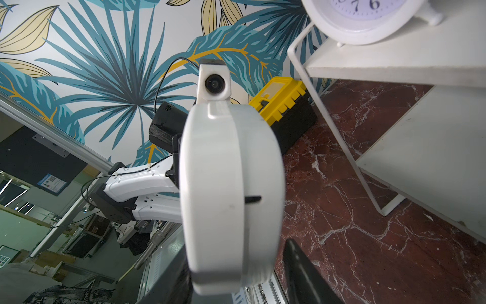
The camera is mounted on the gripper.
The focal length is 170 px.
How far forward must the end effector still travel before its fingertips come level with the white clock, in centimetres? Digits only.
9.5

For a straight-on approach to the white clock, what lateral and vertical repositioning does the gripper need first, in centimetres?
right by 8.6 and up by 11.1

